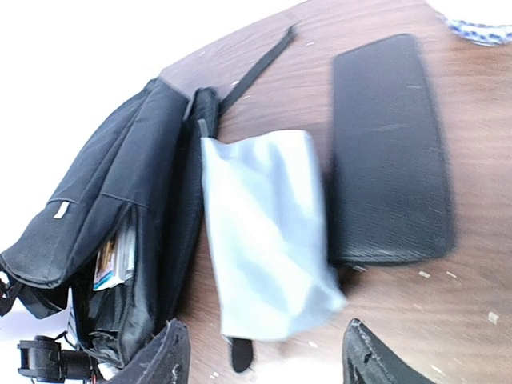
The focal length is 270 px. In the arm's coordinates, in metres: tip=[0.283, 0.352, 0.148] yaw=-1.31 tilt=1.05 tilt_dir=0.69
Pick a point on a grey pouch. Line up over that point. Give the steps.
Grey pouch: at (264, 232)
Where the gripper would land: (364, 322)
Error right in the picture ~ -0.045 m
Error up in the picture ~ 0.069 m
Picture right, in the arm's axes = (cos(yaw), sin(yaw)) = (cos(-1.31), sin(-1.31)) = (0.258, -0.966)
Picture up, in the arm's axes = (-sin(yaw), cos(yaw)) = (0.966, 0.258)
Move = error right * picture right + error up * picture up = -0.045 * (0.258, -0.966) + 0.069 * (0.966, 0.258) = (0.055, 0.061) m
Goal = tip + move = (0.283, 0.352) + (0.055, 0.061) = (0.338, 0.413) m
Distance to move = sqrt(0.055**2 + 0.061**2) = 0.082 m
Lined up before the move (within 0.02 m)? 0.082 >= 0.02, so no
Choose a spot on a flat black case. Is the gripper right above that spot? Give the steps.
Flat black case: at (390, 153)
Where the gripper would land: (364, 322)
Error right in the picture ~ 0.050 m
Error up in the picture ~ 0.119 m
Picture right, in the arm's axes = (cos(yaw), sin(yaw)) = (cos(-1.31), sin(-1.31)) = (0.258, -0.966)
Picture up, in the arm's axes = (-sin(yaw), cos(yaw)) = (0.966, 0.258)
Move = error right * picture right + error up * picture up = 0.050 * (0.258, -0.966) + 0.119 * (0.966, 0.258) = (0.128, -0.018) m
Goal = tip + move = (0.283, 0.352) + (0.128, -0.018) = (0.411, 0.334) m
Distance to move = sqrt(0.128**2 + (-0.018)**2) = 0.129 m
Lined up (within 0.02 m)? 0.129 >= 0.02, so no
